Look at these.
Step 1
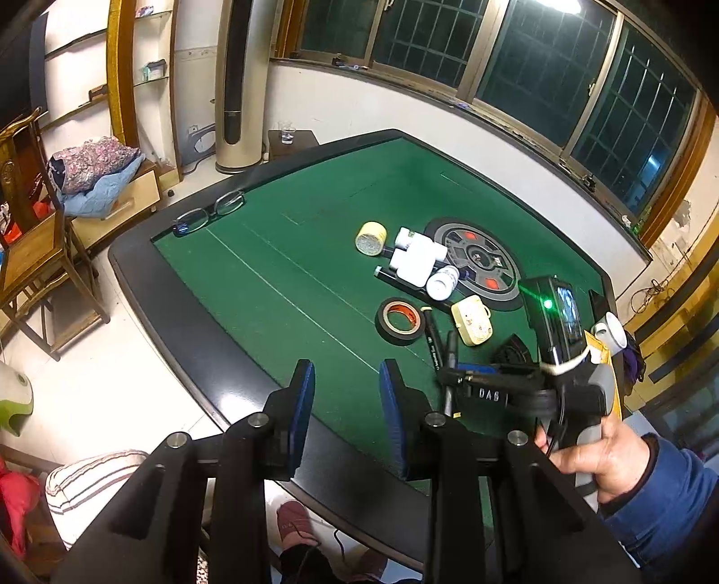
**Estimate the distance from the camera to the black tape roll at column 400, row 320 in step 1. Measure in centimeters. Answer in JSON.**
{"result_cm": 34.2}

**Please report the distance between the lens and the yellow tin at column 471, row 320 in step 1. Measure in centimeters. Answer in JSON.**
{"result_cm": 32.6}

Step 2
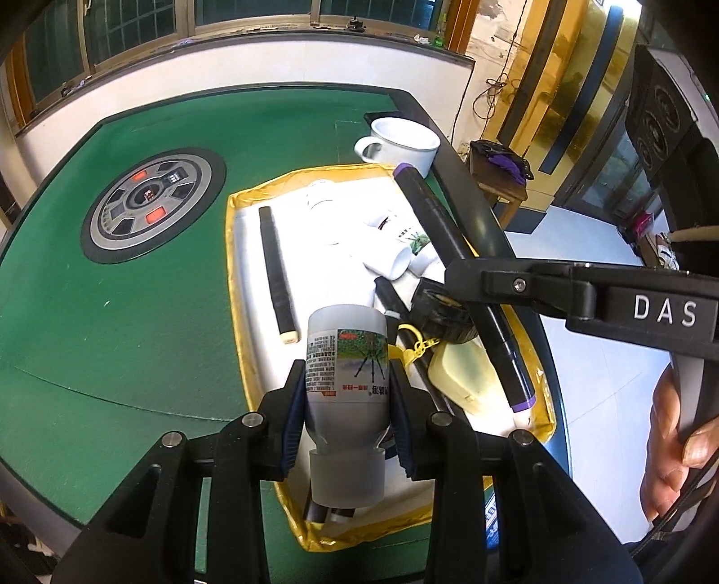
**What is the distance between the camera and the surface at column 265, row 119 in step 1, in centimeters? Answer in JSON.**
{"result_cm": 175.1}

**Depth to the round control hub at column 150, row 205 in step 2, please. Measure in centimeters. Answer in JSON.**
{"result_cm": 26.8}

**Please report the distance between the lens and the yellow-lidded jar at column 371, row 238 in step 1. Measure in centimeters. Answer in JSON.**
{"result_cm": 38.0}

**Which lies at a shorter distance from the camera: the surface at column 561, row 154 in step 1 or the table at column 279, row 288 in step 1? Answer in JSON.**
{"result": "table at column 279, row 288 in step 1"}

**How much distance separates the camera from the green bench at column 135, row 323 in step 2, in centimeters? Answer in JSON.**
{"result_cm": 19.5}

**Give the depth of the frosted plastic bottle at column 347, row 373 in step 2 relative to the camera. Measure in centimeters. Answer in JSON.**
{"result_cm": 9.4}

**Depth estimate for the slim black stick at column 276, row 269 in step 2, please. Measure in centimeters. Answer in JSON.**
{"result_cm": 22.1}

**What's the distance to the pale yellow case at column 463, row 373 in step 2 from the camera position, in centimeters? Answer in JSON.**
{"result_cm": 16.8}

